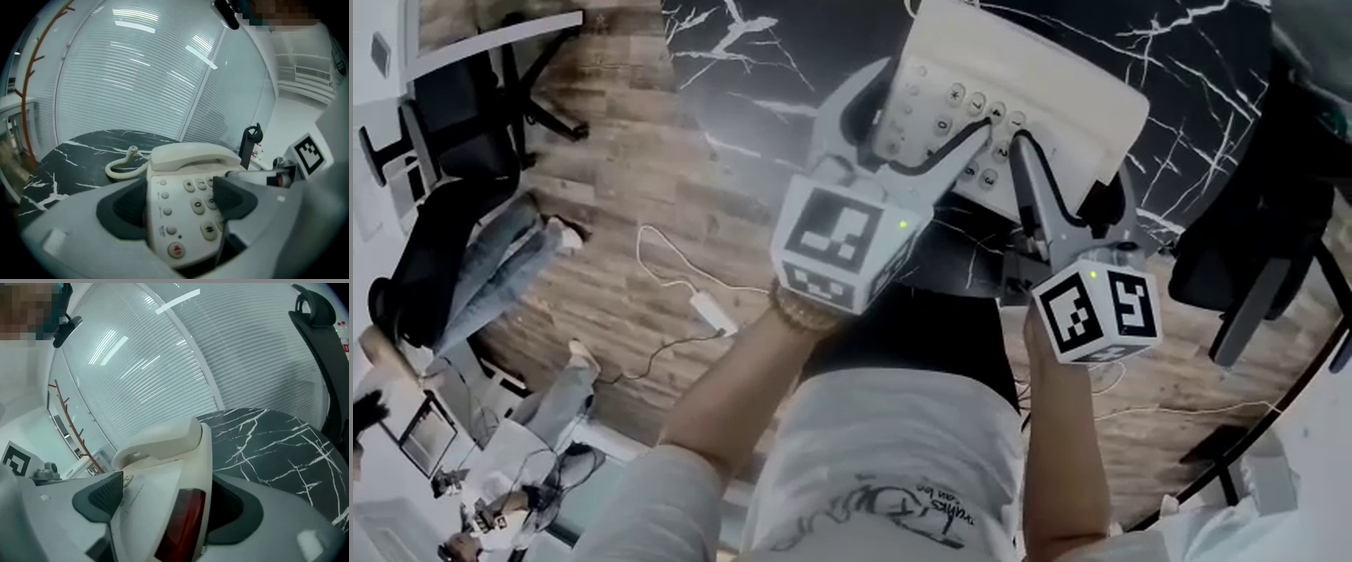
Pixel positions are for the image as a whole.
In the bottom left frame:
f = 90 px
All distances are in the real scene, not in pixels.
[request] What distance is there between the point at [100, 456] and the point at [217, 391]?
[reply] 153.8 cm.
[request] Checking: how far is the point at [100, 456] from my camera right now?
[reply] 105.9 cm.
[request] The point at [166, 420] and the point at [217, 391]: which one is nearer to the camera?
[reply] The point at [217, 391].
